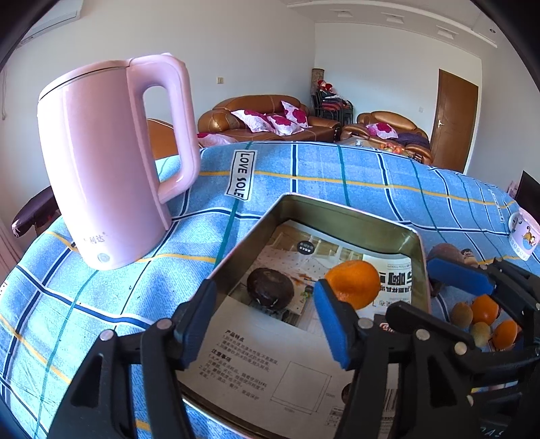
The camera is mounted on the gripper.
> If this photo were printed on thin paper, held up to a light and viewed from the back, on which side would the pink kettle be: right or left?
Options: right | left
right
> Suppose the robot spins its wrist half a turn around the camera's viewing axis. Would the dark brown round fruit @ (269, 287) then appear right or left of the pink kettle?
Options: left | right
left
> If the photo is cropped starting at the lower edge, would the dark brown round fruit @ (269, 287) be removed before the pink kettle?
Options: no | yes
yes
